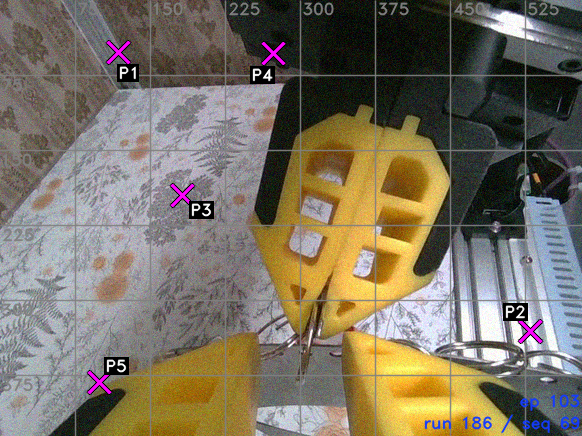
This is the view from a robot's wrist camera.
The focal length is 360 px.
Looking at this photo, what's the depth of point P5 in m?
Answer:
0.400 metres.
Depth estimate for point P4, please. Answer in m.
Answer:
0.110 metres.
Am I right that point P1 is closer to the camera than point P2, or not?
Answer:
No.
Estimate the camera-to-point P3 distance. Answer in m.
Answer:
0.565 metres.
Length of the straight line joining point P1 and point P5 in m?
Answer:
0.728 metres.
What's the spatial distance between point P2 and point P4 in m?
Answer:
0.388 metres.
